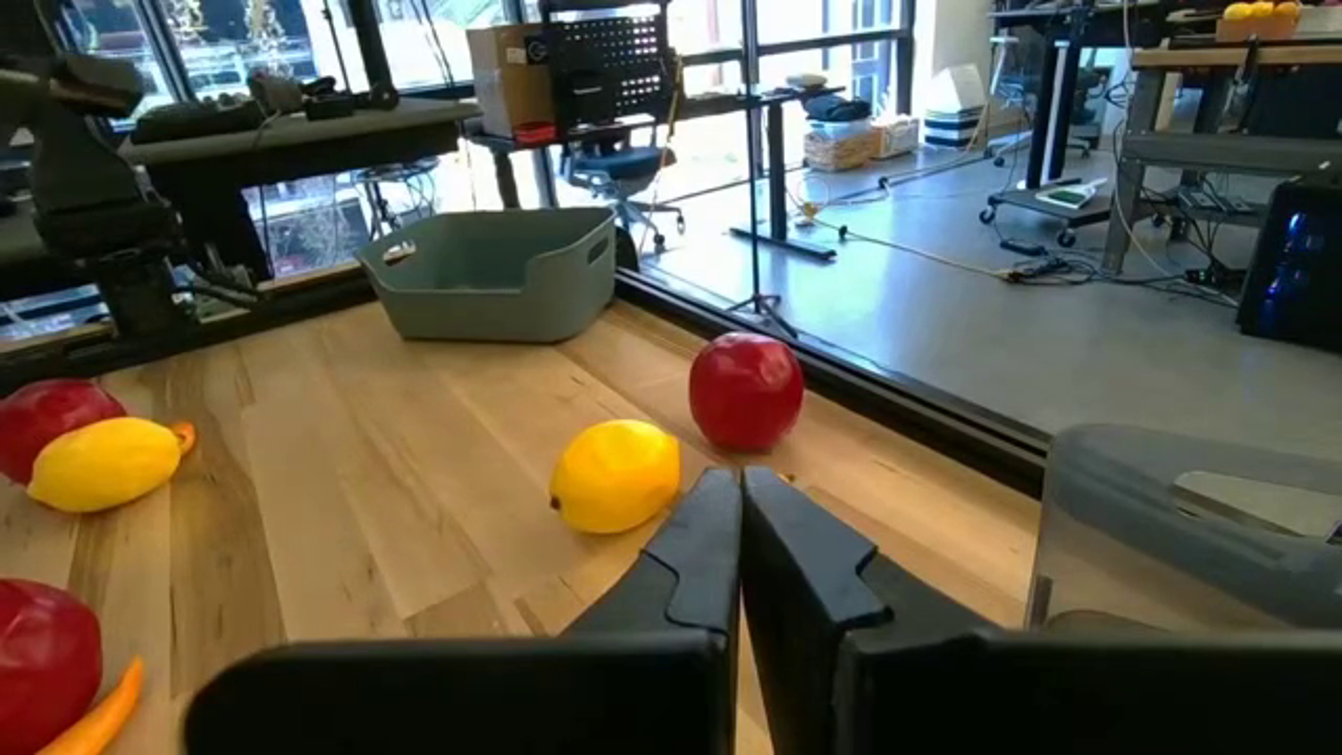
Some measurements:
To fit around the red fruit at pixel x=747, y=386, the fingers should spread 2.5 in.
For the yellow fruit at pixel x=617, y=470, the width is 2.3 in.
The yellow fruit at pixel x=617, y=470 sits 12.5 in from the camera.
